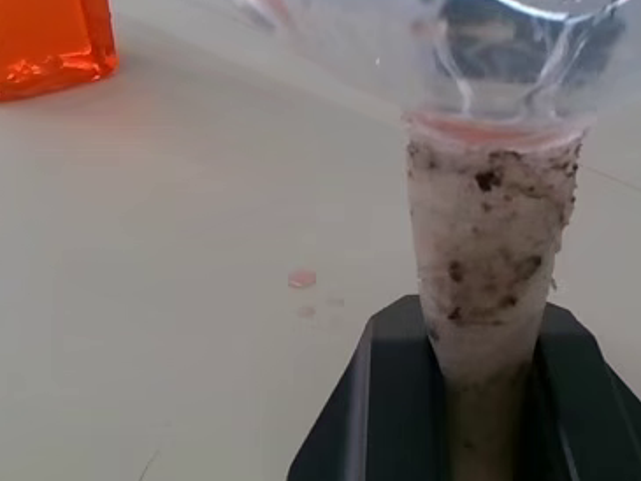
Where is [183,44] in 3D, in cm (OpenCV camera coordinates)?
(-5.6, -8.2, 29.8)

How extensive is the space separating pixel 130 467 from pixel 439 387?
8.1 centimetres

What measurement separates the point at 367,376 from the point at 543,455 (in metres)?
0.019

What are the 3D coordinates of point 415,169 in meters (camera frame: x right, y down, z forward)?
(0.009, -0.006, 0.062)

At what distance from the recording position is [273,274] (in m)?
0.173

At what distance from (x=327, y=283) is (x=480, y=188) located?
0.112 metres

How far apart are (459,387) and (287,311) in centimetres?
9.4

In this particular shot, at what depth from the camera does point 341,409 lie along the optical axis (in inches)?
2.66

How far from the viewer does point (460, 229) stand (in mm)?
62

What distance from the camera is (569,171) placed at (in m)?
0.060

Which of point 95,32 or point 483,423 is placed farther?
point 95,32

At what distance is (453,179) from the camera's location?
60 millimetres

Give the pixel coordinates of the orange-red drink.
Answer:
(7, 6)

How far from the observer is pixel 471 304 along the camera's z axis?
0.065m

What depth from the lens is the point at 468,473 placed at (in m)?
0.074

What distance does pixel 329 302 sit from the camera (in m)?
0.164

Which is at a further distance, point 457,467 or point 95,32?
point 95,32
